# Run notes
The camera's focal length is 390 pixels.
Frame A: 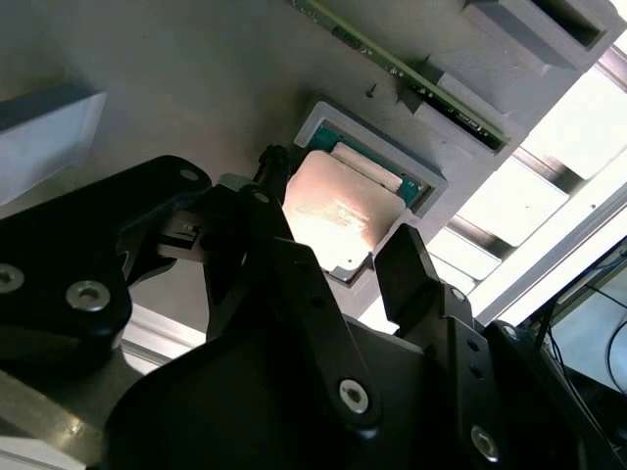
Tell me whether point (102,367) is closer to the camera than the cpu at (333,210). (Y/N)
Y
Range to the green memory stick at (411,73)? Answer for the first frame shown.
4.5 inches
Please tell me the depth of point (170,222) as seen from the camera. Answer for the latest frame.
4.0 inches
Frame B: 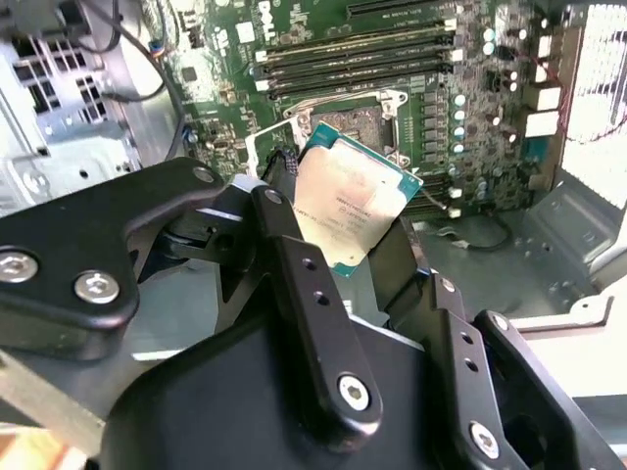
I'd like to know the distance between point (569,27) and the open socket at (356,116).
6.3 inches
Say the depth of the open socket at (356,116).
12.7 inches
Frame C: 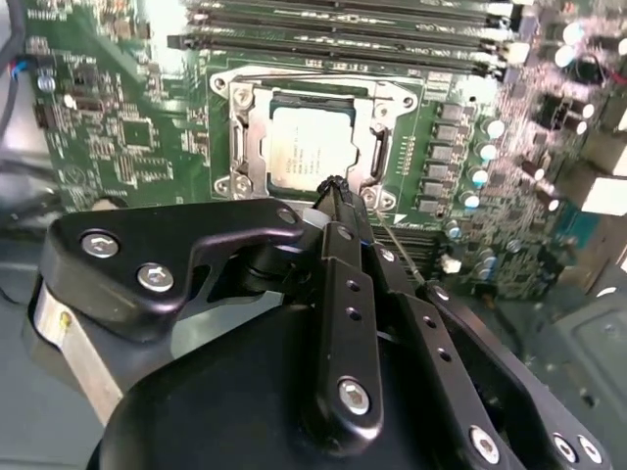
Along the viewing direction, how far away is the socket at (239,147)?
8.0 inches
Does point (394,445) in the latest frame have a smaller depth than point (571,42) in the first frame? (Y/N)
Y
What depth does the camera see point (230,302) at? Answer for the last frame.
4.4 inches
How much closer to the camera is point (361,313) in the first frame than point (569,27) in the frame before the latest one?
2.9 inches
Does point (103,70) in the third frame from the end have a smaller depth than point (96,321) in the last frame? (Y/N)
N
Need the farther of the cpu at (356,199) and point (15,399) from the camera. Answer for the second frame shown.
the cpu at (356,199)
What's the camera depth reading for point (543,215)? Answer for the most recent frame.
8.9 inches
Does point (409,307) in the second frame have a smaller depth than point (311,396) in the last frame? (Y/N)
N
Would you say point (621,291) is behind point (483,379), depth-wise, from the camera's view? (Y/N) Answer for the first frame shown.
Y
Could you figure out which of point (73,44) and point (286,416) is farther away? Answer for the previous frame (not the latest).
point (73,44)
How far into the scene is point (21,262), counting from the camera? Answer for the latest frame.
9.8 inches
